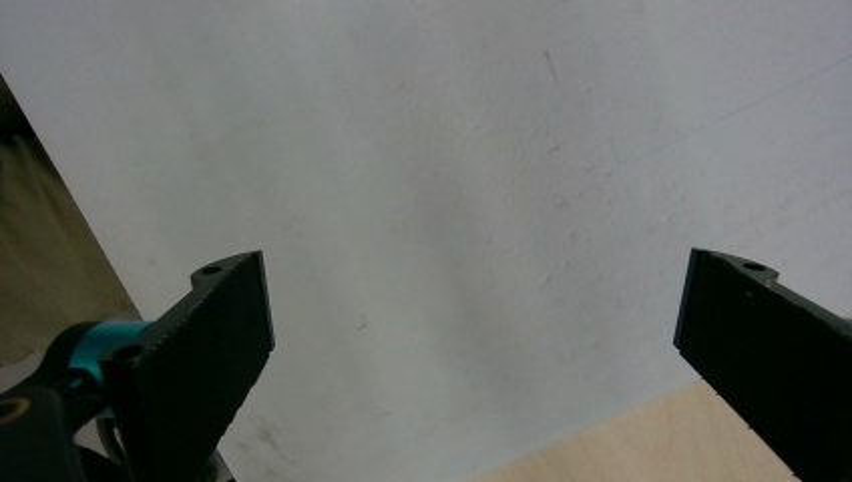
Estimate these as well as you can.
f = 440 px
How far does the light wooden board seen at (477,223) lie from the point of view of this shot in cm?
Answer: about 21.6 centimetres
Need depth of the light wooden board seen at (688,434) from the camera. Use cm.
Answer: about 25.3 centimetres
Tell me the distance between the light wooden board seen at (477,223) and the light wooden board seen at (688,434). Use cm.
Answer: about 18.0 centimetres
